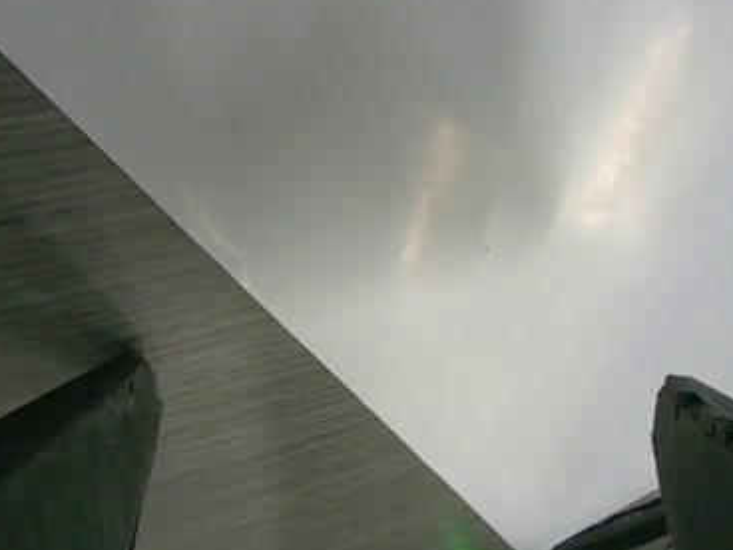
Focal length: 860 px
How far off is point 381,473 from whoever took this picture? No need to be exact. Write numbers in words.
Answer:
two hundred twenty-two millimetres
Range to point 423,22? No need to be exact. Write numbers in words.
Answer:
one hundred seventeen millimetres
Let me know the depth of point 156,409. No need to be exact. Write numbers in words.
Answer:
one hundred fifty-one millimetres
